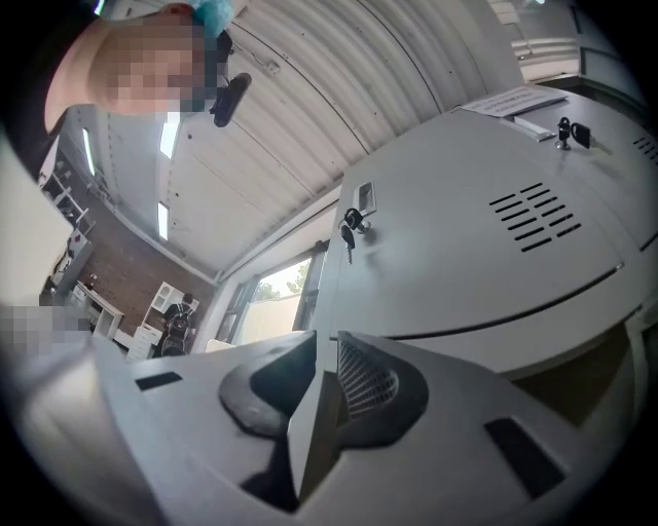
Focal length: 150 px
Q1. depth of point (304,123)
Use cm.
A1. 110.2 cm

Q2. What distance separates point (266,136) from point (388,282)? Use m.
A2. 1.717 m

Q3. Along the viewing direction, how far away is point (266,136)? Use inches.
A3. 47.5 in

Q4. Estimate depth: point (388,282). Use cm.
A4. 14.0 cm

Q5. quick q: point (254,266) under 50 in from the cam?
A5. nope

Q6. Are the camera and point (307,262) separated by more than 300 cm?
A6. nope

